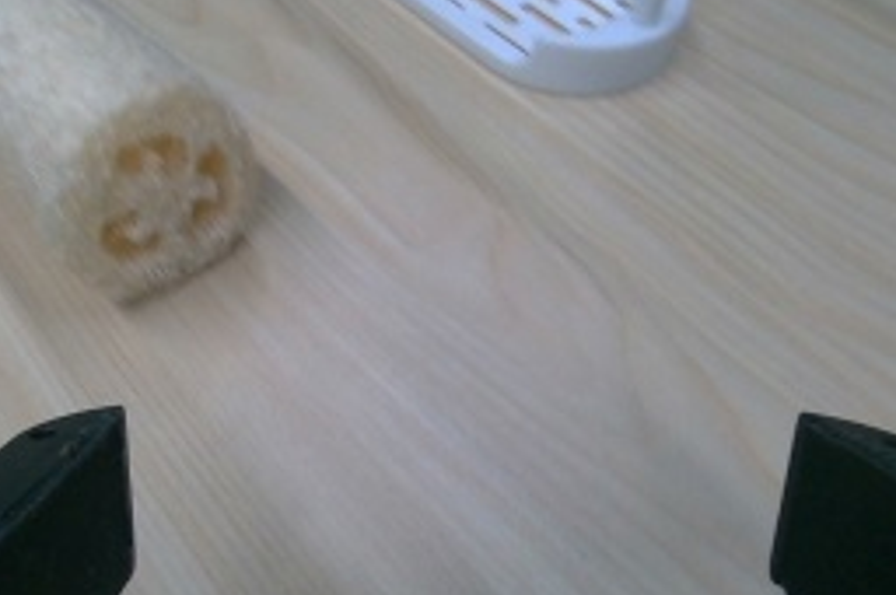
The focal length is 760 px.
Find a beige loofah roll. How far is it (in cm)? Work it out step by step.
Pixel: (61, 96)
Edge pixels: (10, 173), (144, 39)
Span in pixels = √((144 - 10)² + (173 - 39)²) = 190 px
Actual span ≈ 3.9 cm
Depth = focal length × actual span / span in pixels = 760 × 3.9 / 190 = 15.6 cm
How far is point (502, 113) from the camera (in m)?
0.217
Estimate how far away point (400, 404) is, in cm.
16.6
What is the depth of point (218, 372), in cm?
16.9
